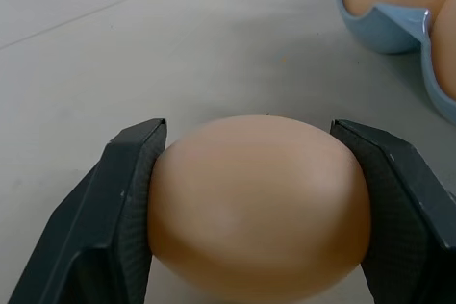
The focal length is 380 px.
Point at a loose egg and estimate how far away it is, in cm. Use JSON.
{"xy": [259, 206], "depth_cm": 6.8}
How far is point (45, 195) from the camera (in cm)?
10.9
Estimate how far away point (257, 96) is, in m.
0.139
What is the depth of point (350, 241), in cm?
7.1
